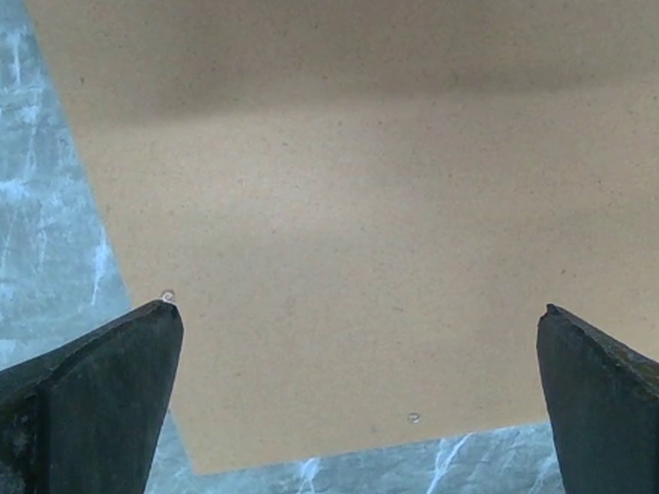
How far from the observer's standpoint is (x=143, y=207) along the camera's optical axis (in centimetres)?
22.5

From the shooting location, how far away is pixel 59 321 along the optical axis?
24.7 centimetres

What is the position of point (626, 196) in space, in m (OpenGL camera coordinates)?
(0.108, 0.018, -0.226)

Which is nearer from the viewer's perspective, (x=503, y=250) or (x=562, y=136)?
(x=562, y=136)

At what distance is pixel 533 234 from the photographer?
0.764 ft

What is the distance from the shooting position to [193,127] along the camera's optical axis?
0.213 m

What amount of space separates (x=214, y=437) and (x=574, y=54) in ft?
0.672

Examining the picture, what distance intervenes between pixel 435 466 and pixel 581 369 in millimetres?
191

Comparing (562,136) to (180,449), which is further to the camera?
(180,449)

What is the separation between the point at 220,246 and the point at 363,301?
0.186 ft

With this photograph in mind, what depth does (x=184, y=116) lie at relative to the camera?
0.691 ft

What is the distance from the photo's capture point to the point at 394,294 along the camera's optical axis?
24.4cm

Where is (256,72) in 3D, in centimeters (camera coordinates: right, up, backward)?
(-2.2, 5.5, -20.4)

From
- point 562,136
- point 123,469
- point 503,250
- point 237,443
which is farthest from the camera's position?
point 237,443

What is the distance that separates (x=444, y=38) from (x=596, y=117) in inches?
2.37

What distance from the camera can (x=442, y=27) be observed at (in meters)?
0.198

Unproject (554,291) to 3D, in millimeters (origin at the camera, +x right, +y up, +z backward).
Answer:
(88, -17, -245)

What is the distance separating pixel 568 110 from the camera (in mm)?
211

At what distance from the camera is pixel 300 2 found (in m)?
0.194

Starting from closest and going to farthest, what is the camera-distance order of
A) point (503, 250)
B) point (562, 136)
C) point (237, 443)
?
point (562, 136)
point (503, 250)
point (237, 443)

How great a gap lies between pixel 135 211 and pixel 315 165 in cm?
6.4

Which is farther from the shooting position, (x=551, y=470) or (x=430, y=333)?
(x=551, y=470)

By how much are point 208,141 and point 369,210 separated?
0.193 feet
